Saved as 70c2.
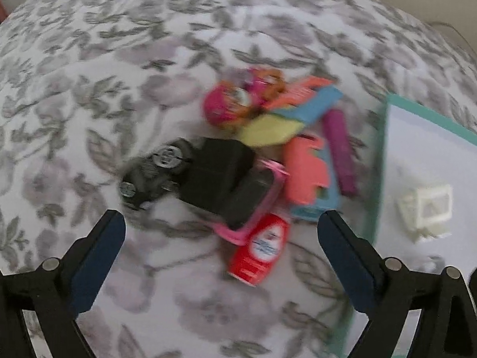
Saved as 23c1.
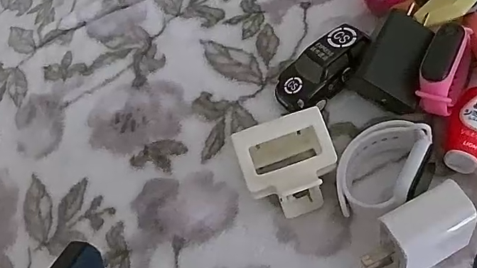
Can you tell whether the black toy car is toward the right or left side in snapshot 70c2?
Left
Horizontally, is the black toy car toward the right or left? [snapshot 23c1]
Right
